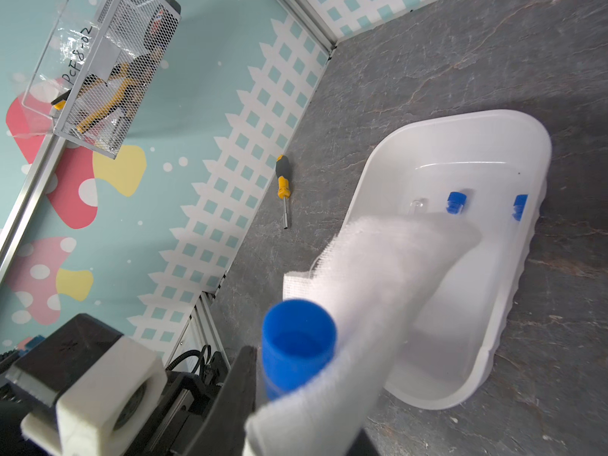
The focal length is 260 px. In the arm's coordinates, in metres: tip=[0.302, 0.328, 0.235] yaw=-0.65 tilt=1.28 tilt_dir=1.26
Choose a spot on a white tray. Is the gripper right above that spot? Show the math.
White tray: at (483, 154)
Spot straight below the gripper: (451, 399)
Offset right in the picture: about 0.094 m
Offset up in the picture: about 0.196 m
Picture right, in the arm's axes = (cos(yaw), sin(yaw)) = (cos(-0.65), sin(-0.65)) = (0.796, -0.605)
Picture up, in the arm's axes = (-sin(yaw), cos(yaw)) = (0.605, 0.796)
Move = offset right * picture right + offset up * picture up = 0.094 * (0.796, -0.605) + 0.196 * (0.605, 0.796) = (0.193, 0.099) m
Goal = tip + move = (0.302, 0.328) + (0.193, 0.099) = (0.495, 0.427) m
Length of the move = sqrt(0.193^2 + 0.099^2) = 0.217 m
Lined up (within 0.02 m)? 0.217 >= 0.02, so no
